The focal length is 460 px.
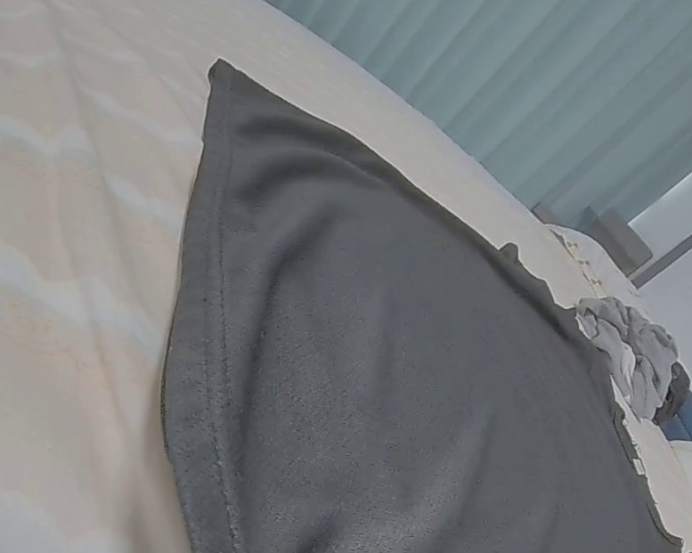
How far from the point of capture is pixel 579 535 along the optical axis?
24.4 cm

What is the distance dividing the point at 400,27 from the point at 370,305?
1566 millimetres

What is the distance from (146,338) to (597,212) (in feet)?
7.459

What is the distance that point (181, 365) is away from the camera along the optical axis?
13.0 cm

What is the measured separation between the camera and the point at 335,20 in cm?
151.1

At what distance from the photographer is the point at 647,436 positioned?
71.3cm

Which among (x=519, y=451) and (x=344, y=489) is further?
(x=519, y=451)

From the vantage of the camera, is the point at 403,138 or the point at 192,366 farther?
the point at 403,138

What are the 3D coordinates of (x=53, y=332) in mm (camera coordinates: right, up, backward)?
(-81, -12, -114)

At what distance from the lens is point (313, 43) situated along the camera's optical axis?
0.950 meters

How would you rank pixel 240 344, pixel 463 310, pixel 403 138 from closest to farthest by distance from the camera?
pixel 240 344
pixel 463 310
pixel 403 138

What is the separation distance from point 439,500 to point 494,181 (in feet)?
4.305

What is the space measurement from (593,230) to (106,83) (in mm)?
2201

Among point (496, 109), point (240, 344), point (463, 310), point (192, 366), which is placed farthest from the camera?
point (496, 109)

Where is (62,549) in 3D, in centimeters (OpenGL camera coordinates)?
(-6.2, -5.8, -7.7)

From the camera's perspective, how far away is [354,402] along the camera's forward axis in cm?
17.9

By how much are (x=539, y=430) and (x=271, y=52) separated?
53.8cm

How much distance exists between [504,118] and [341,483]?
1854 millimetres

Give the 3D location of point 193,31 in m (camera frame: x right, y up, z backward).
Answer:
(-0.142, 0.266, -0.467)

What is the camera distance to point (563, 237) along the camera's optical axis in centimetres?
164.4

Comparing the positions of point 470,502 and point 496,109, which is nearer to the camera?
point 470,502

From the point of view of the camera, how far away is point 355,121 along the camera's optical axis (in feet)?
1.950

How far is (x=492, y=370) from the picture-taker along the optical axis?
0.290 metres
